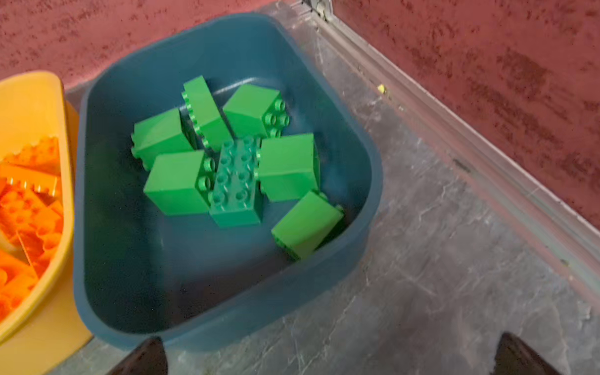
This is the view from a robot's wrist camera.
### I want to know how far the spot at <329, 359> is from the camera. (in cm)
19.0 centimetres.

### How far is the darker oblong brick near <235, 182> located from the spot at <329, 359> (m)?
0.124 metres.

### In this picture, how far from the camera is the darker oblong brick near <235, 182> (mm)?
244 millimetres.

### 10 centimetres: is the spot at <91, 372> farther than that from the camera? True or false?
True.

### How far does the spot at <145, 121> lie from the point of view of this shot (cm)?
28.4 centimetres.

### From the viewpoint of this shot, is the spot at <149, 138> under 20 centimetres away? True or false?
False.

